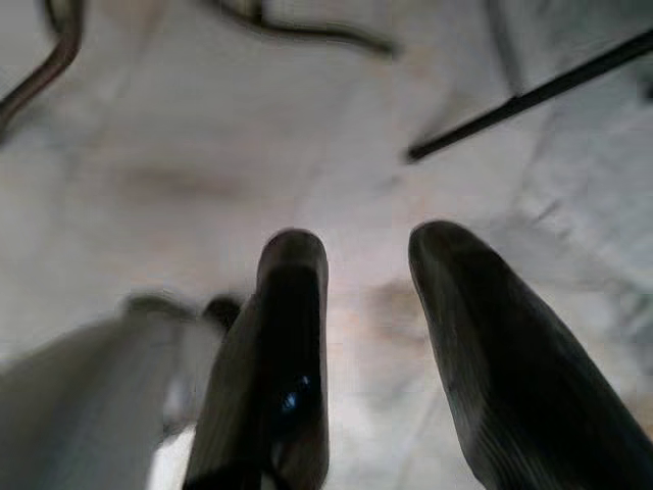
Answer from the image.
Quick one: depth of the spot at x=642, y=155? 0.717 metres
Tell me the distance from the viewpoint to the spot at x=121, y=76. 0.620 metres
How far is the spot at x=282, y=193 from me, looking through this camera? 0.633 metres
